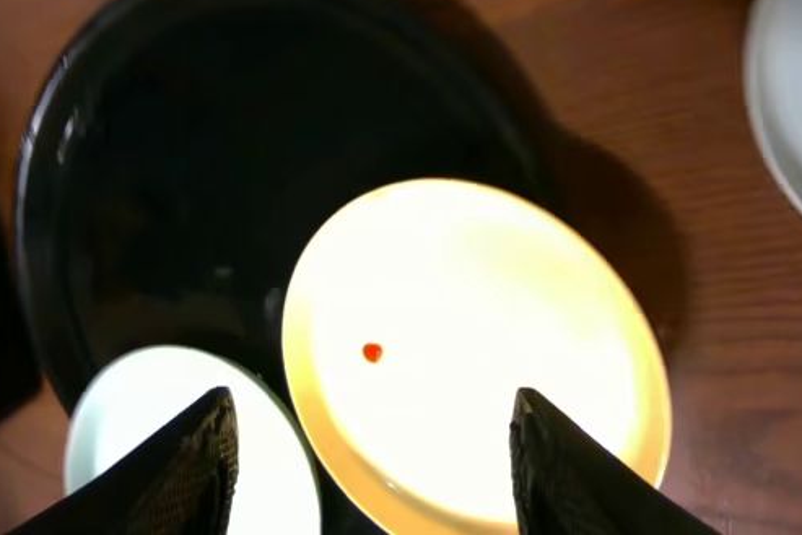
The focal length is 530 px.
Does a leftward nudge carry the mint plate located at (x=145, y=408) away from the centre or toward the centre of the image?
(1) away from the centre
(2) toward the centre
(1) away from the centre
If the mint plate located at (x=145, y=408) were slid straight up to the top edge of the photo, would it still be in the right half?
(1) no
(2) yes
(1) no
